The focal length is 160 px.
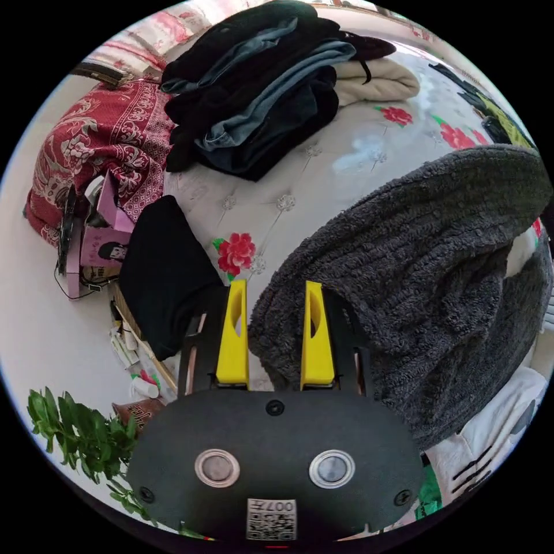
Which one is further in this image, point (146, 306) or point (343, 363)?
point (146, 306)

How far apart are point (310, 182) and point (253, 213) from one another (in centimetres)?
10.2

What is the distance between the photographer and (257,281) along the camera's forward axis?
0.797 ft

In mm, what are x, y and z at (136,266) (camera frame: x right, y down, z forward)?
(-307, -35, 265)

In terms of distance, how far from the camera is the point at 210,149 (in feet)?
0.565

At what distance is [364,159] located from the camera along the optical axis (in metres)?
0.189

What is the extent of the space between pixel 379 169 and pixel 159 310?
0.441 metres

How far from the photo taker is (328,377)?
0.201ft

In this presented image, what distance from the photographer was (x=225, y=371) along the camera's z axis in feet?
0.204

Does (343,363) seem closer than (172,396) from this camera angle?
Yes

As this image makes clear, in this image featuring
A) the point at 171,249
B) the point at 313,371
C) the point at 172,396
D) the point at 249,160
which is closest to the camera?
the point at 313,371

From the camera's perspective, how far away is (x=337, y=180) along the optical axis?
203 mm

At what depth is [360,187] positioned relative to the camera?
0.634 feet

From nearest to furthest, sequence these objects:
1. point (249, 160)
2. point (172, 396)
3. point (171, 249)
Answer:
1. point (249, 160)
2. point (171, 249)
3. point (172, 396)

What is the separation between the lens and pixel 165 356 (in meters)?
0.280

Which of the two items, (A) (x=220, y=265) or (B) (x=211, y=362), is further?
(A) (x=220, y=265)

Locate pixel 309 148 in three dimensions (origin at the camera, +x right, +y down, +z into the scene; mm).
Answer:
(51, -228, 216)

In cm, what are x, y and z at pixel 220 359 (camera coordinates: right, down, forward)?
(-2.7, 3.5, 6.7)

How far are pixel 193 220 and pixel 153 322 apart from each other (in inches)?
8.78

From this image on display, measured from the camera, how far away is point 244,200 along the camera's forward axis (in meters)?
0.251

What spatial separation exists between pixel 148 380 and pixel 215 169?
667 millimetres

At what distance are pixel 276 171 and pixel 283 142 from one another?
0.052m

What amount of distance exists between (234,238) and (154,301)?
0.656ft
